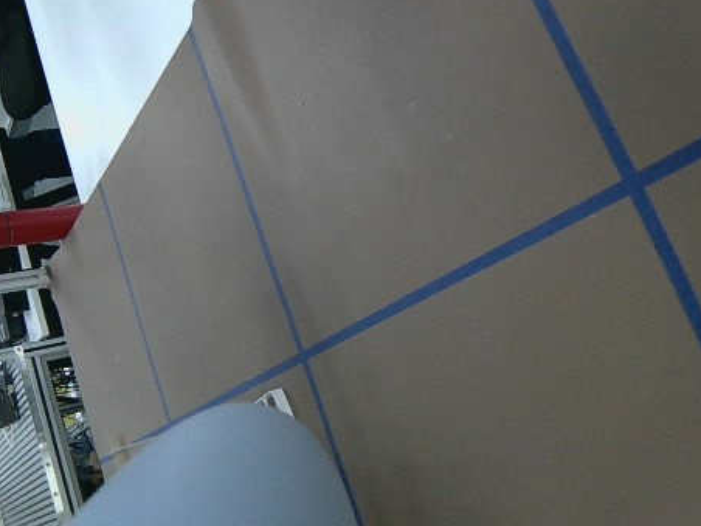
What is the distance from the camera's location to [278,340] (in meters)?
0.771

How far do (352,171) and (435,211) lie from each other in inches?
4.00

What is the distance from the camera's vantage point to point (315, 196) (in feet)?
2.221

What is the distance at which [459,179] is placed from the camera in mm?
536

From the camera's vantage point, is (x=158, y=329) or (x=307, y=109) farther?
(x=158, y=329)

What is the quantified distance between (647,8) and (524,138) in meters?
0.108

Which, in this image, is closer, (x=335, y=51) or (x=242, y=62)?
(x=335, y=51)

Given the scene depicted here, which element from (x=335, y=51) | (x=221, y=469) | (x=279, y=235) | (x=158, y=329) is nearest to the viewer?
(x=221, y=469)

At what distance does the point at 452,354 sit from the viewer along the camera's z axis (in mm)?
570

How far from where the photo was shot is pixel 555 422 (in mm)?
503

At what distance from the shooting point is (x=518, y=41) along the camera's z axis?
47.8 centimetres

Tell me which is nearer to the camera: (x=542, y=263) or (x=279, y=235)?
(x=542, y=263)

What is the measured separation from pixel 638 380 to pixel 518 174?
15.3 cm

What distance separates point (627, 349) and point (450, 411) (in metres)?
0.171

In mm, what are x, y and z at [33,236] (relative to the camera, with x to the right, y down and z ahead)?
(-575, -48, 1267)

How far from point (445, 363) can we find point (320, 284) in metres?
0.167

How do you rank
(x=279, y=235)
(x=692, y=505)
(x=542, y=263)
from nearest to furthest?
(x=692, y=505) → (x=542, y=263) → (x=279, y=235)

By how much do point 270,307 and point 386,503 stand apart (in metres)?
0.236

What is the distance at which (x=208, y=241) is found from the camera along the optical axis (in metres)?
0.860

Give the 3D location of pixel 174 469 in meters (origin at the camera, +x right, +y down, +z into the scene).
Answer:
(-0.036, 0.043, 0.146)

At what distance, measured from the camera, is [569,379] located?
1.603 ft

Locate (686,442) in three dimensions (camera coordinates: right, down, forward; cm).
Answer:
(19.7, 10.6, 43.2)

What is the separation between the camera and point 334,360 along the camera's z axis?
69.5 cm
